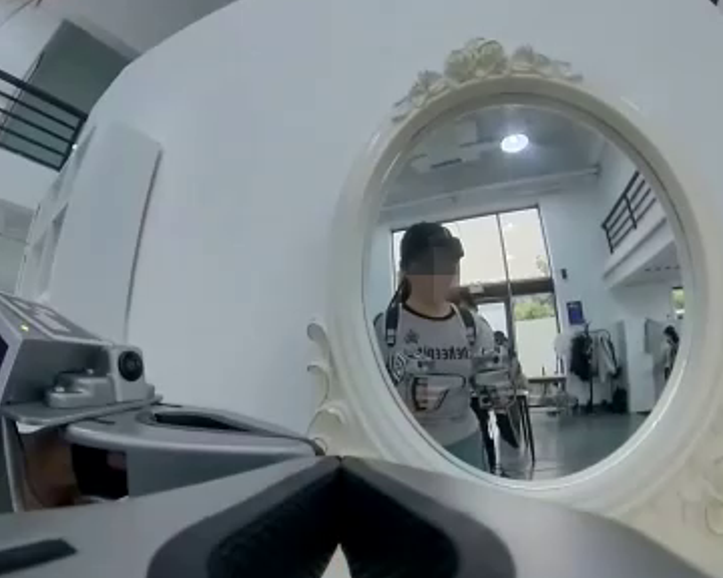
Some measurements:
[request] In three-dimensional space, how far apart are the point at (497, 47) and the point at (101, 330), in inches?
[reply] 45.2 inches or so.
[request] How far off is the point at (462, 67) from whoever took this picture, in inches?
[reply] 16.3 inches, roughly.
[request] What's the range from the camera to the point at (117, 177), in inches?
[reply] About 31.1 inches.
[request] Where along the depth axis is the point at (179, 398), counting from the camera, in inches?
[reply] That's 23.8 inches.
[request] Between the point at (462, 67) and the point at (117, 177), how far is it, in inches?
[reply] ~40.4 inches
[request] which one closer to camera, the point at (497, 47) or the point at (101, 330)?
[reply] I'd say the point at (497, 47).
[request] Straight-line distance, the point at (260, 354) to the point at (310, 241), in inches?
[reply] Close to 8.6 inches.
